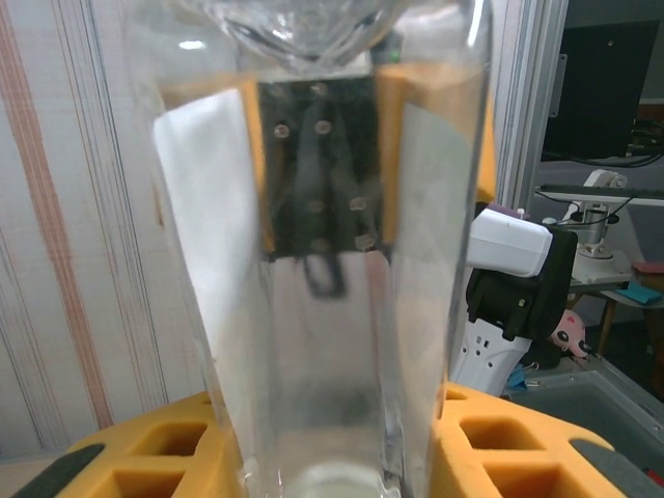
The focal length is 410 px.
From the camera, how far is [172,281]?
27.00 inches

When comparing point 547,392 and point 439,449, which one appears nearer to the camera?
point 439,449

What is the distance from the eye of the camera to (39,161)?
1.936 ft

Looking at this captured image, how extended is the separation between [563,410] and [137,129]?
2.950 feet

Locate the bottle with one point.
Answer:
(322, 259)

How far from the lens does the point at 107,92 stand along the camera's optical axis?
1.880 feet

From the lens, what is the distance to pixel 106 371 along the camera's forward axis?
72.3 cm

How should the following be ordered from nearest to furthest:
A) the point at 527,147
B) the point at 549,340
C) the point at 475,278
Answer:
the point at 475,278
the point at 527,147
the point at 549,340

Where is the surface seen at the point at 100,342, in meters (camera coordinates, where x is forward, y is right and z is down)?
(0.702, -0.399, 0.169)

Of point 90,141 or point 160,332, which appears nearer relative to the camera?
point 90,141

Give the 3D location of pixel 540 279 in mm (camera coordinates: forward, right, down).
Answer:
(421, 222, 35)

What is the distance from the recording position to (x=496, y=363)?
1.463ft

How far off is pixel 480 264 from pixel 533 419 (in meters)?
0.33

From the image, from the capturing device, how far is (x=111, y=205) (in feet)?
2.06

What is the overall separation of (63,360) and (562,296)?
0.78 metres

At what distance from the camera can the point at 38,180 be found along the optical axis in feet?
1.96

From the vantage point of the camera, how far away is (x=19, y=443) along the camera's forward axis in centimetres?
74.5
